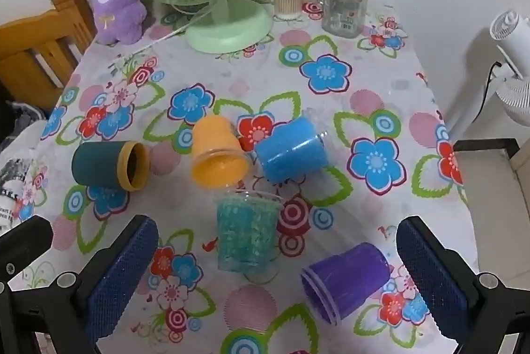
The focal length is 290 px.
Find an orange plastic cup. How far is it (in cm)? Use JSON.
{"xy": [217, 152], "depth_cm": 30.3}
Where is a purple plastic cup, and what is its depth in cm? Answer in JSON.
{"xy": [344, 280], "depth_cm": 23.0}
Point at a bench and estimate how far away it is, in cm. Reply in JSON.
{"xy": [372, 78], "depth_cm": 44.9}
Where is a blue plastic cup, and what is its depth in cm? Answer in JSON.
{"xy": [291, 154], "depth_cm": 31.7}
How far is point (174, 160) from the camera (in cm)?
38.4
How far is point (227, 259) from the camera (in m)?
0.260
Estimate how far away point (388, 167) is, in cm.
36.0
